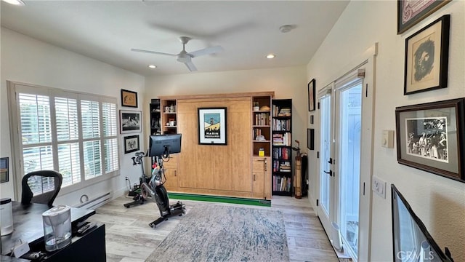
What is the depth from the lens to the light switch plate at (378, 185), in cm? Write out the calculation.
Edges: (373, 175), (385, 198)
Actual size across the view ≈ 18.8 cm
Size in the image = √((385 - 373)² + (198 - 175)²) = 26 px
Focal length ≈ 190 px
Depth = focal length × actual size / size in the image = 190 × 18.8 / 26 = 137.4 cm
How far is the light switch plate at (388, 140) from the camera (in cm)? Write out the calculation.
Edges: (387, 129), (387, 148)
Actual size across the view ≈ 12.2 cm
Size in the image = 148 - 129 = 19 px
Depth = focal length × actual size / size in the image = 190 × 12.2 / 19 = 122.0 cm
